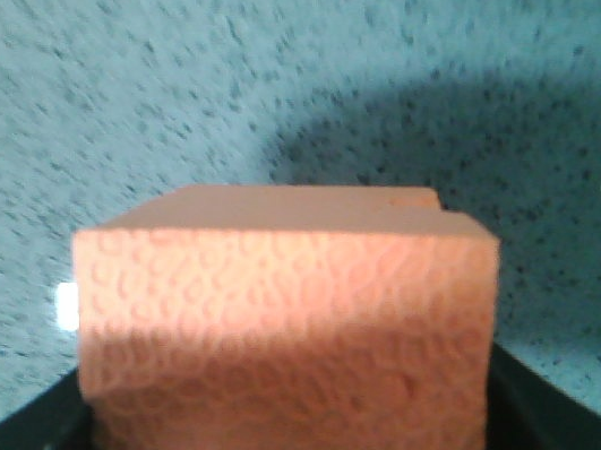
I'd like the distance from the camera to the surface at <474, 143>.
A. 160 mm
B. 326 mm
A

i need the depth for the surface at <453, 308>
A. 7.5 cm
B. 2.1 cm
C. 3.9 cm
A

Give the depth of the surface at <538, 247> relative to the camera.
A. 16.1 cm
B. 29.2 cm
A

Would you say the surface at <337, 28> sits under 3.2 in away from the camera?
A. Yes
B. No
B

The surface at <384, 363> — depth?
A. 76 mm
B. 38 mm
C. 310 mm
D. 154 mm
A

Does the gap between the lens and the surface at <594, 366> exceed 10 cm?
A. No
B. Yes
B

